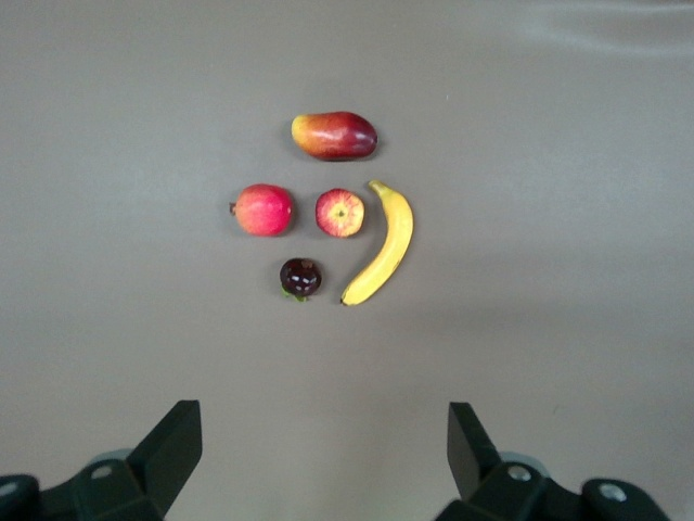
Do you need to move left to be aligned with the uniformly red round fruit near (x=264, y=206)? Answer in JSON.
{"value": true}

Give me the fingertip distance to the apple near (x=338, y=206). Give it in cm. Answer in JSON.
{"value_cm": 44.1}

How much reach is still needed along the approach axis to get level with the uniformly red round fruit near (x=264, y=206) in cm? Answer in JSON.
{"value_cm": 41.9}

